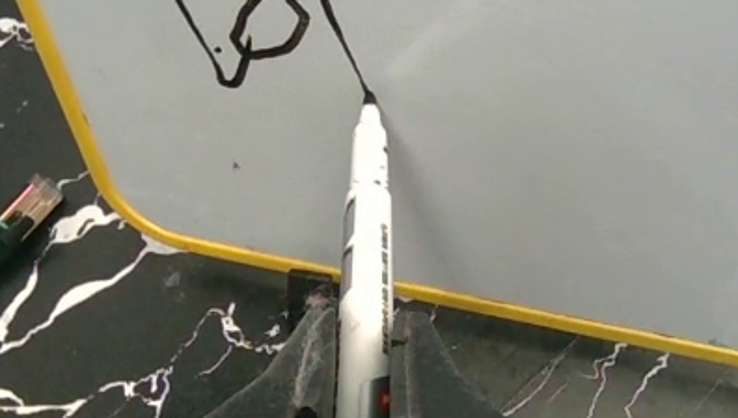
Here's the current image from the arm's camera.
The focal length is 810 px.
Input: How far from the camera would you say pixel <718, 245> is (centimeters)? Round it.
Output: About 20 centimeters.
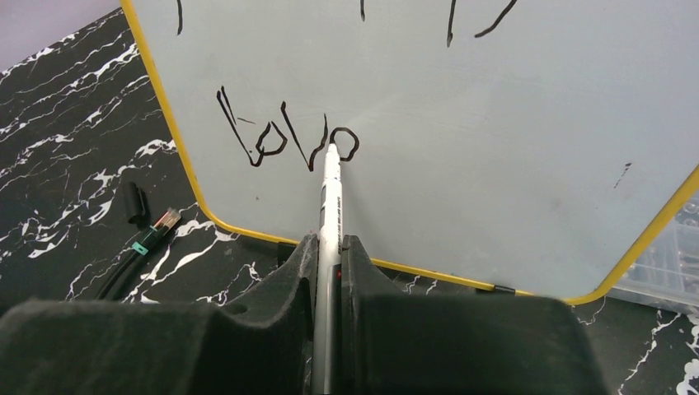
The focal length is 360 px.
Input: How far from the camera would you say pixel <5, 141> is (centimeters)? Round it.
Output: About 37 centimeters.
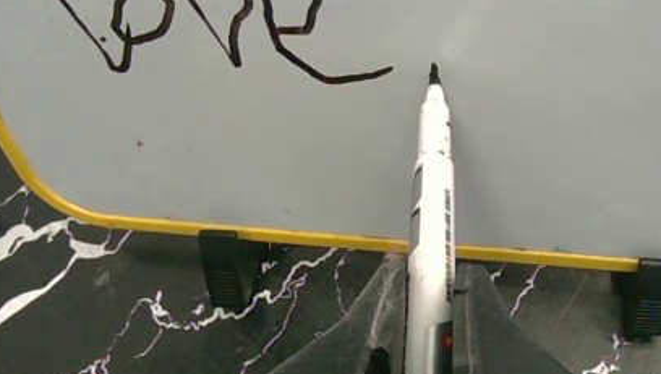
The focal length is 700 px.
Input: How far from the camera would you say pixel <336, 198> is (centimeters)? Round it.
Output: About 24 centimeters.
